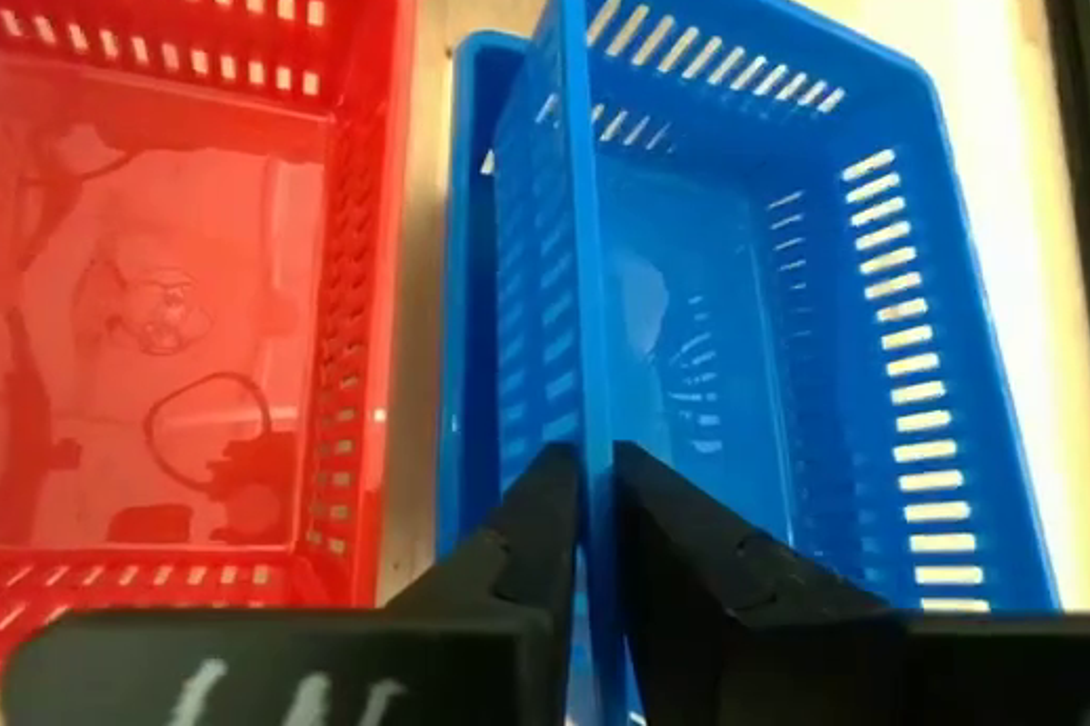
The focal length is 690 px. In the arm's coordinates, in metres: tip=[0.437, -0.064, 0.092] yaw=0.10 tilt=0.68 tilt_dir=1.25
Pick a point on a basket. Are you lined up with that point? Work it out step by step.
Basket: at (125, 125)
Spot straight below the gripper: (462, 488)
Offset right in the image: about -0.094 m
Offset up in the image: about 0.089 m
Image right, in the arm's axes = (cos(yaw), sin(yaw)) = (cos(0.10), sin(0.10)) = (0.995, 0.100)
Image up, in the arm's axes = (-sin(yaw), cos(yaw)) = (-0.100, 0.995)
Move = offset right * image right + offset up * image up = -0.094 * (0.995, 0.100) + 0.089 * (-0.100, 0.995) = (-0.102, 0.079) m
Target = tip + move = (0.437, -0.064) + (-0.102, 0.079) = (0.335, 0.015) m
Length of the move = sqrt((-0.102)^2 + 0.079^2) = 0.129 m
Lined up (within 0.02 m)? 0.129 >= 0.02, so no
